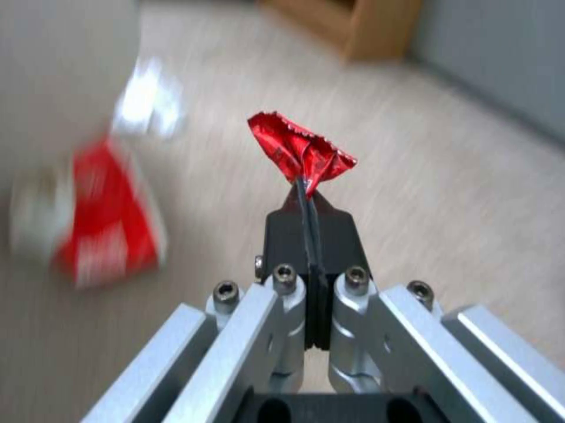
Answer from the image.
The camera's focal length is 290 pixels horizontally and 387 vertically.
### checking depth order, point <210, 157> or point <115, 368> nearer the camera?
point <115, 368>

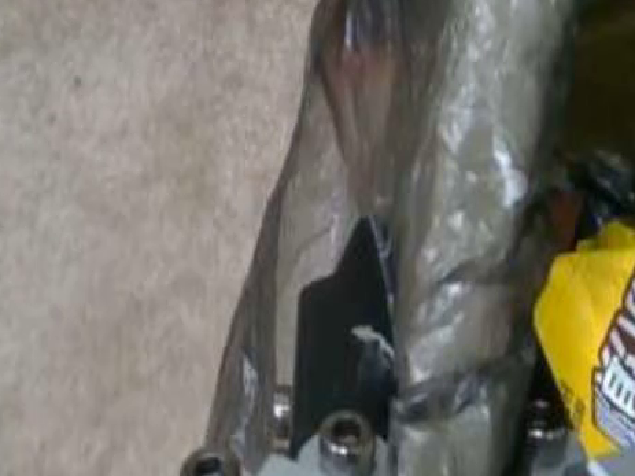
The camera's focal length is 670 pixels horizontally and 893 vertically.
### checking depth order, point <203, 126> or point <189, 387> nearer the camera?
point <189, 387>

